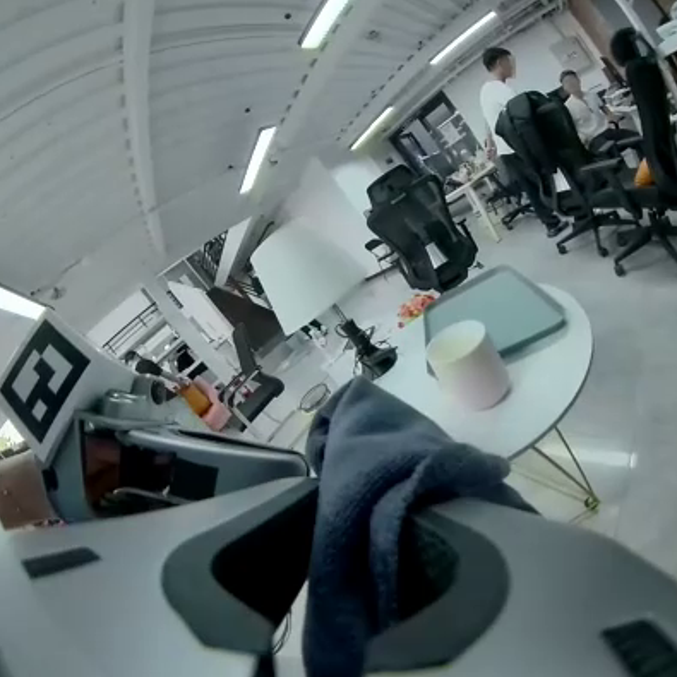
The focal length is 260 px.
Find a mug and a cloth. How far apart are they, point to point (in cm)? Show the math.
Mug: pixel (468, 367), depth ≈ 27.4 cm
Cloth: pixel (384, 461), depth ≈ 7.9 cm
Offset in the image plane ≈ 13.4 cm
Depth offset = 27.4 − 7.9 = 19.5 cm
Total distance = √(offset in the image plane² + depth offset²) = √(13.4² + 19.5²) = 23.7 cm
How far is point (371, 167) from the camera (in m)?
4.292
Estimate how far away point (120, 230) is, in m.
2.338
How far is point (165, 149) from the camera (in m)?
1.916
